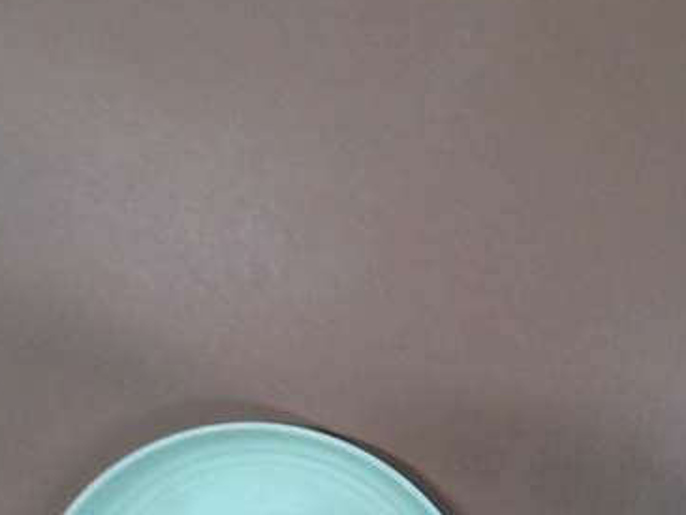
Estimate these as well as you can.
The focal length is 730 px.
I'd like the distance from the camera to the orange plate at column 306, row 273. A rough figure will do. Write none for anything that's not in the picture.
none
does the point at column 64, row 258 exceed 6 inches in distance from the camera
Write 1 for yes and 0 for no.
1
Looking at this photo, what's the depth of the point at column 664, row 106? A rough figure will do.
13 inches
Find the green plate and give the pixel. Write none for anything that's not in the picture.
column 327, row 468
